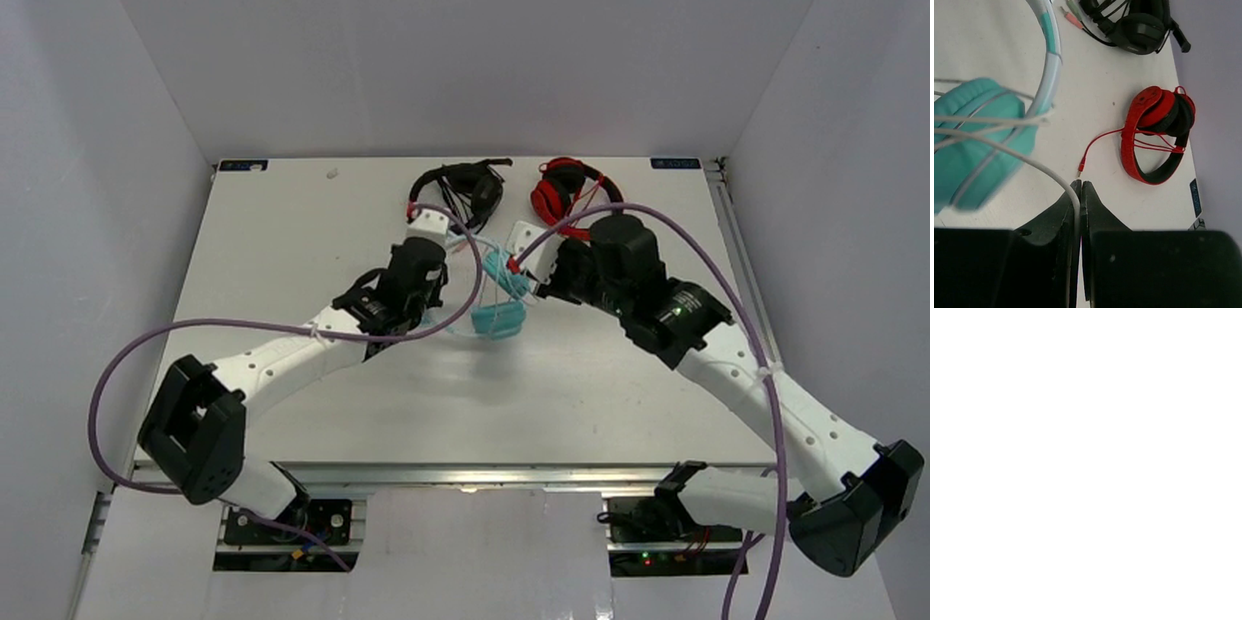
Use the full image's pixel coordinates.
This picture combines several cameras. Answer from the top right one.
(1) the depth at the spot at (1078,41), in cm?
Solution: 40.8 centimeters
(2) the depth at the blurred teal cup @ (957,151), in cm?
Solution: 13.1 centimeters
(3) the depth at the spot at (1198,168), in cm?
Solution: 65.3 centimeters
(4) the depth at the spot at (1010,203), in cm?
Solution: 35.3 centimeters
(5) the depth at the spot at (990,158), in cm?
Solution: 13.5 centimeters
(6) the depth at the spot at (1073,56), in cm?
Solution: 40.4 centimeters
